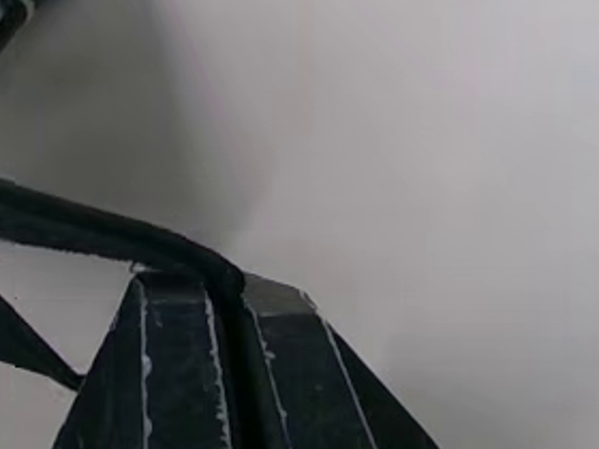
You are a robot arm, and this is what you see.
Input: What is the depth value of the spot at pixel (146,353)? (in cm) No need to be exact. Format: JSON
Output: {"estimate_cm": 7}
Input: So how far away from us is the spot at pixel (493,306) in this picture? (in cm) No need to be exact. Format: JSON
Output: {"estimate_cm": 16}
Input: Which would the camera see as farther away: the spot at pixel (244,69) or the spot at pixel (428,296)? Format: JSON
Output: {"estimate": "spot at pixel (244,69)"}
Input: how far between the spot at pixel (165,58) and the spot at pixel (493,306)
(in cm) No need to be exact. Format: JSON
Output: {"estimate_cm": 9}
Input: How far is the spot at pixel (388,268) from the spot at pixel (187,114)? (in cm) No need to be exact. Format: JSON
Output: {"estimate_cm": 5}
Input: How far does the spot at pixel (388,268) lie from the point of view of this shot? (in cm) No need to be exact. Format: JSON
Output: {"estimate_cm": 16}
